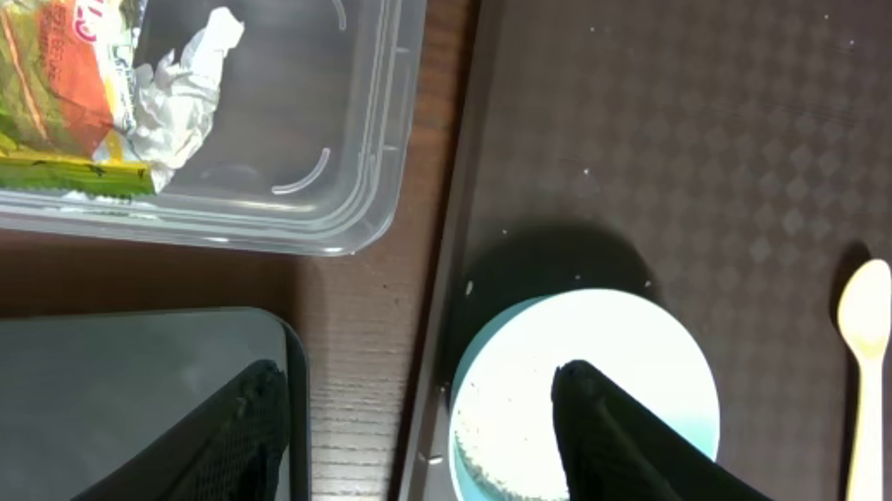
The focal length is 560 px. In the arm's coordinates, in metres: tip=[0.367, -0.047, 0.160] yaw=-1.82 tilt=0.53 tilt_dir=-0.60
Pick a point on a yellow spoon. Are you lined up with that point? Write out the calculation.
Yellow spoon: pixel (867, 295)
Where the gripper would land: (341, 276)
Error right in the picture ≈ 0.280 m
Error up in the picture ≈ -0.011 m
Picture right, in the arm's axes = (cos(yaw), sin(yaw)) = (cos(-1.82), sin(-1.82)) = (-0.247, -0.969)
Picture up, in the arm's axes = (-sin(yaw), cos(yaw)) = (0.969, -0.247)
Move = error right × picture right + error up × picture up = 0.280 × (-0.247, -0.969) + (-0.011) × (0.969, -0.247) = (-0.080, -0.269) m
New position = tip + move = (0.367, -0.047) + (-0.080, -0.269) = (0.287, -0.316) m
Distance to move = √((-0.080)² + (-0.269)²) = 0.281 m
Lined up (within 0.02 m)? 0.281 ≥ 0.02, so no
